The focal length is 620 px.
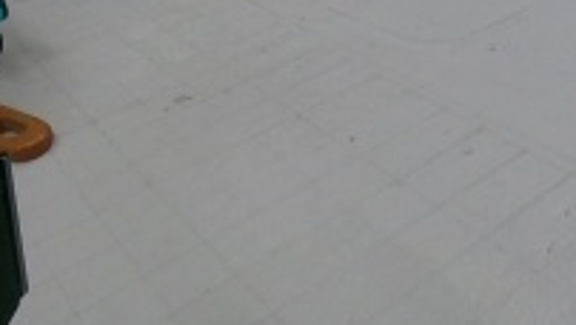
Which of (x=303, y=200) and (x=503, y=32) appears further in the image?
(x=503, y=32)

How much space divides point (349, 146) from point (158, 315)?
10.3 centimetres

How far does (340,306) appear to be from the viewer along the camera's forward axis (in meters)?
0.188

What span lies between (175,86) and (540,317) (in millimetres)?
188

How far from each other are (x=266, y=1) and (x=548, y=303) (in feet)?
0.802

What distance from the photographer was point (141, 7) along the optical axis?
0.375 meters

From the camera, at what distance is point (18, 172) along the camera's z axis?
24.9cm

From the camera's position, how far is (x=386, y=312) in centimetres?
18.5

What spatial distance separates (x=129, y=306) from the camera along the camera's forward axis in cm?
19.1

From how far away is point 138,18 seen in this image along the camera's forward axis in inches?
14.20

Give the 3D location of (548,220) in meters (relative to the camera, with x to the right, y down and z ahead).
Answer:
(0.086, 0.019, 0.211)

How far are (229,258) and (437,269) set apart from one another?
66 millimetres

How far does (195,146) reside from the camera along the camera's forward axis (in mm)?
255

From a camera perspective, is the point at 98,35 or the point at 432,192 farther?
the point at 98,35

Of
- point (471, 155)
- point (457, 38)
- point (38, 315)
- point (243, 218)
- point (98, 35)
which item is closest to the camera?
point (38, 315)

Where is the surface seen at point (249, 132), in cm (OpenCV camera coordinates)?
(-1.7, -1.3, 26.2)

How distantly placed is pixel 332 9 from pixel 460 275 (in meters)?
0.199

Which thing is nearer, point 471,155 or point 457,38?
point 471,155

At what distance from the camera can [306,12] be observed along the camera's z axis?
35.0 centimetres

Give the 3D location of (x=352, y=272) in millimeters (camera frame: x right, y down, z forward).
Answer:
(20, 34, 197)

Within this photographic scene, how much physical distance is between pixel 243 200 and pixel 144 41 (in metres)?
0.151

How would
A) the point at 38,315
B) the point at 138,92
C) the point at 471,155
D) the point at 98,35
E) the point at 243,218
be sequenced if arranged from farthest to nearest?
the point at 98,35
the point at 138,92
the point at 471,155
the point at 243,218
the point at 38,315

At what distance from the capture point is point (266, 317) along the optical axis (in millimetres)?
185
